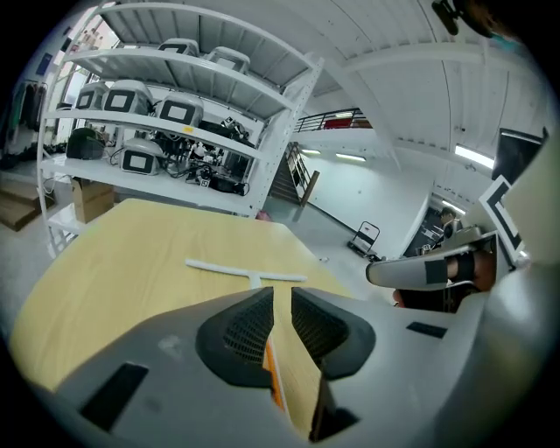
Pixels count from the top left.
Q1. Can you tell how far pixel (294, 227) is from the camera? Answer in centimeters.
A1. 250.7 centimeters

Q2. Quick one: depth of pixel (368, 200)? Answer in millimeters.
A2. 3449 millimeters

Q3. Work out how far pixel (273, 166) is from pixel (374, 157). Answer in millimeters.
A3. 4123 millimeters

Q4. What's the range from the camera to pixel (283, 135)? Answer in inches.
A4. 31.4 inches

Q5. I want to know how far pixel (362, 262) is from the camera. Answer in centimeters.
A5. 243.9 centimeters

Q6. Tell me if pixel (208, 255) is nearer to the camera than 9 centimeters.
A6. No

